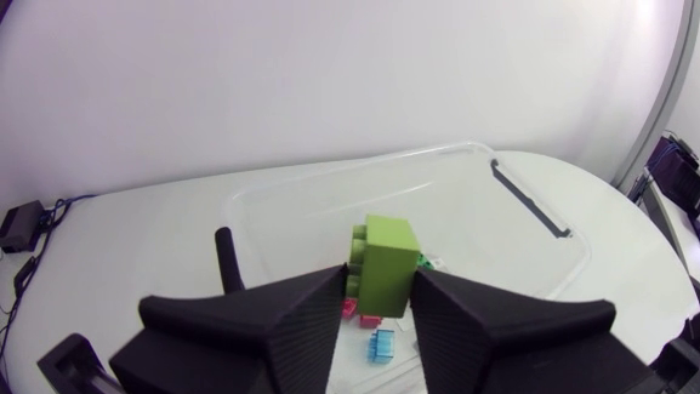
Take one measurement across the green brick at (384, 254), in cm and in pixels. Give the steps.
Real size ≈ 4.0 cm
Edges: (376, 316), (389, 218)
Size in pixels = √((389 − 376)² + (316 − 218)²) = 99 px
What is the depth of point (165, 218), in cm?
37.0
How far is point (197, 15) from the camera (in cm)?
27.4
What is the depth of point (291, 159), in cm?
51.4
